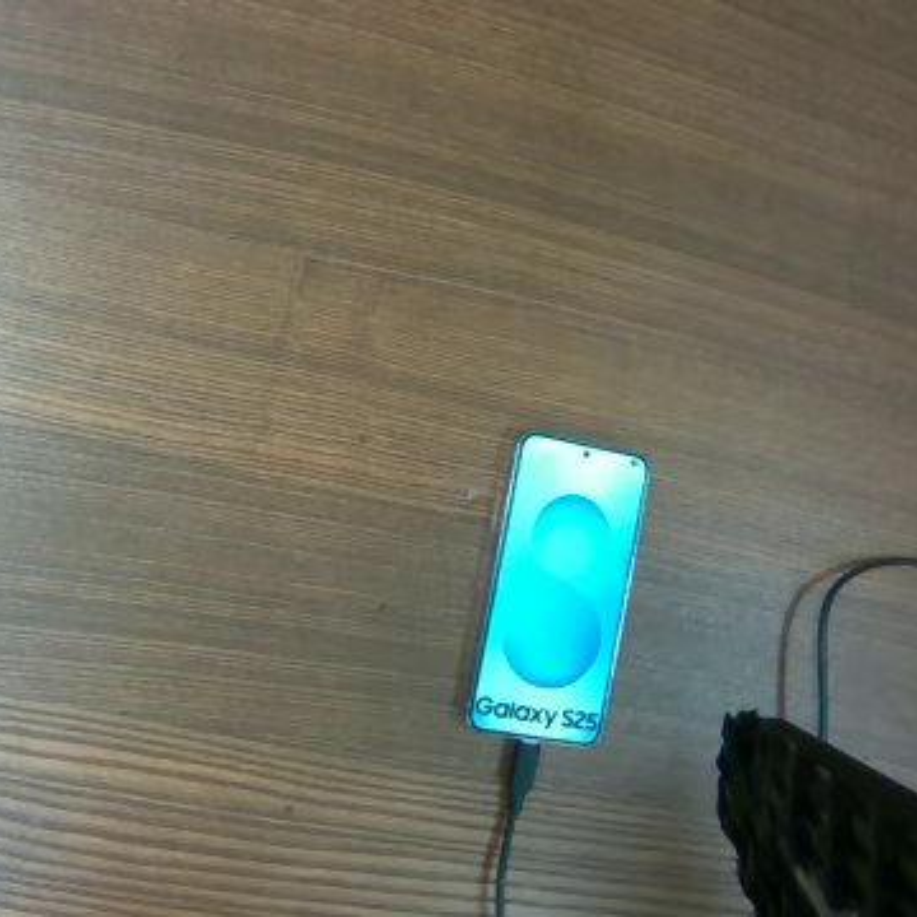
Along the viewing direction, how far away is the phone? About 402 mm from the camera.
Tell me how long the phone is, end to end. That's around 145 mm.
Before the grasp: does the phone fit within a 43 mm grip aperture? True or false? false
